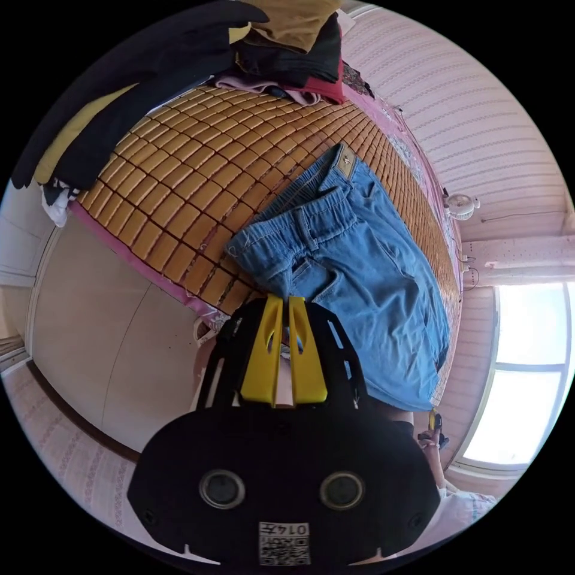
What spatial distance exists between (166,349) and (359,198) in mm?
915

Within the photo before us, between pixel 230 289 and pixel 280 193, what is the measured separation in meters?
0.170

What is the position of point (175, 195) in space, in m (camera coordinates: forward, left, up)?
(0.174, 0.154, 0.131)

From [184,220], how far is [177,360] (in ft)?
2.422

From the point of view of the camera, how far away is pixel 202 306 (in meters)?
0.218

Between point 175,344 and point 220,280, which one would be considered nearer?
point 220,280

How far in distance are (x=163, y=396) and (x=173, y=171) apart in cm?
93.0

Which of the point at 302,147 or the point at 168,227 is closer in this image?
the point at 168,227

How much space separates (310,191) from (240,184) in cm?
11.6

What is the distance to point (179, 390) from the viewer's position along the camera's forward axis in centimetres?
64.3

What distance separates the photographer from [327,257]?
24.0cm

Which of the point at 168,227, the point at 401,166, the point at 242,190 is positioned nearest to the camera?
the point at 168,227

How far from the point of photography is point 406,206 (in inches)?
19.94

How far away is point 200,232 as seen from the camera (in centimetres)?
19.2

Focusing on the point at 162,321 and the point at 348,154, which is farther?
the point at 162,321

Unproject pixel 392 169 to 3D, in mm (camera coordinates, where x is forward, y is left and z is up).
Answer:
(478, -399, 483)

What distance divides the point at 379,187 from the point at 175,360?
1017mm

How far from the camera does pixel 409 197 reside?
0.538m

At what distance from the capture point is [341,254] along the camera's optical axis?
242mm

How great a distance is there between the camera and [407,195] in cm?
52.9

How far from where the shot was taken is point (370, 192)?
0.331 m

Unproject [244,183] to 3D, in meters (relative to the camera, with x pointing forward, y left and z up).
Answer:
(0.218, 0.068, 0.165)

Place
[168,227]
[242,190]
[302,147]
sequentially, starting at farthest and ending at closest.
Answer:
[302,147] → [242,190] → [168,227]
